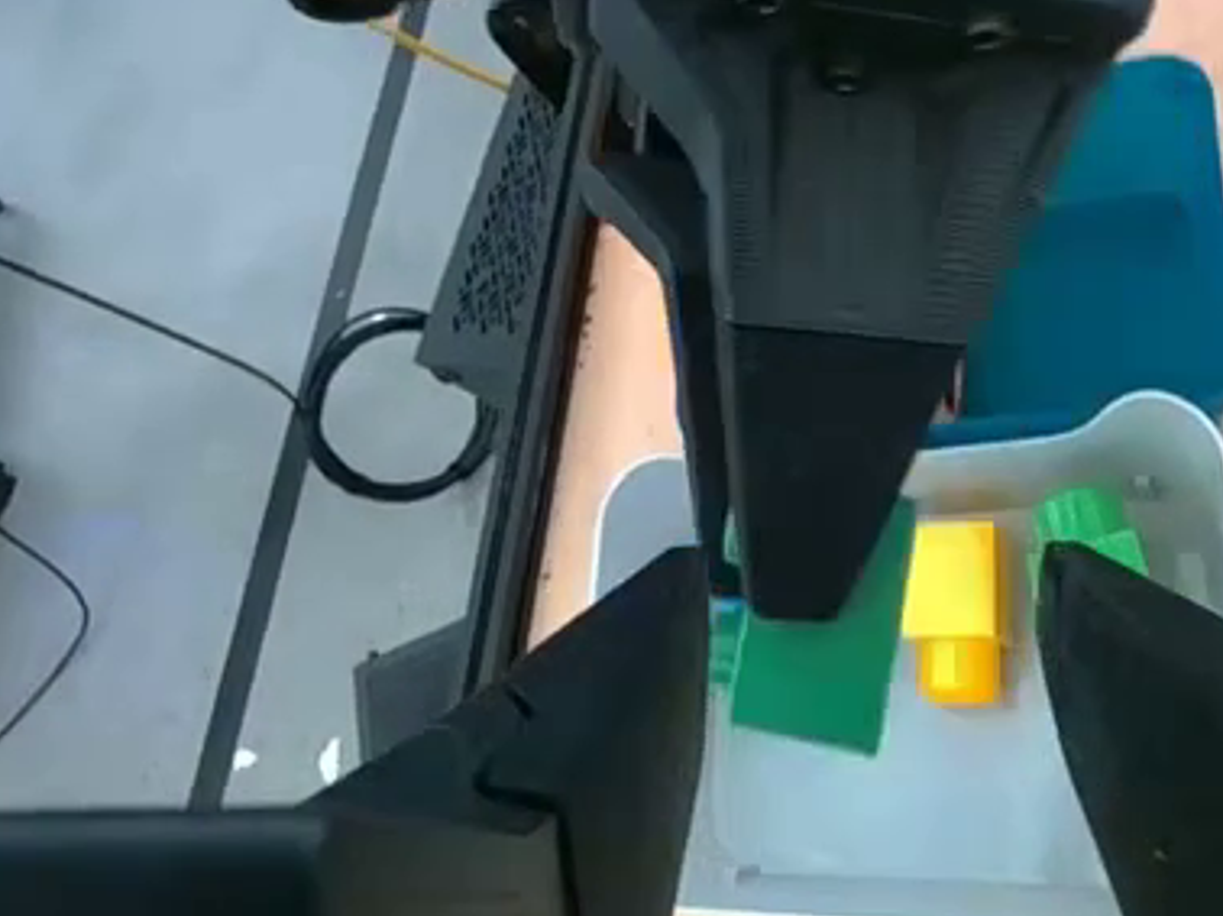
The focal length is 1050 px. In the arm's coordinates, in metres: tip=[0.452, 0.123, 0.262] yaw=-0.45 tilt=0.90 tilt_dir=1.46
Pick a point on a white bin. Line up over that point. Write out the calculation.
White bin: at (1166, 451)
Spot straight below the gripper: (1135, 815)
Gap right in the picture ≈ 0.029 m
Gap up in the picture ≈ 0.092 m
Picture right, in the arm's axes = (cos(yaw), sin(yaw)) = (cos(-0.45), sin(-0.45)) = (0.900, -0.435)
Picture up, in the arm's axes = (-sin(yaw), cos(yaw)) = (0.435, 0.900)
Move = gap right * picture right + gap up * picture up = 0.029 * (0.900, -0.435) + 0.092 * (0.435, 0.900) = (0.066, 0.070) m
Target = tip + move = (0.452, 0.123) + (0.066, 0.070) = (0.518, 0.193) m
Distance to move = sqrt(0.066^2 + 0.070^2) = 0.096 m
Lined up before the move (within 0.02 m)? 0.096 >= 0.02, so no
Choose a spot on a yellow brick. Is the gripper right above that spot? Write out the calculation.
Yellow brick: at (949, 606)
Spot straight below the gripper: (1135, 815)
Gap right in the picture ≈ -0.045 m
Gap up in the picture ≈ 0.061 m
Picture right, in the arm's axes = (cos(yaw), sin(yaw)) = (cos(-0.45), sin(-0.45)) = (0.900, -0.435)
Picture up, in the arm's axes = (-sin(yaw), cos(yaw)) = (0.435, 0.900)
Move = gap right * picture right + gap up * picture up = -0.045 * (0.900, -0.435) + 0.061 * (0.435, 0.900) = (-0.014, 0.074) m
Target = tip + move = (0.452, 0.123) + (-0.014, 0.074) = (0.438, 0.197) m
Distance to move = sqrt((-0.014)^2 + 0.074^2) = 0.075 m
Lined up (within 0.02 m)? 0.075 >= 0.02, so no
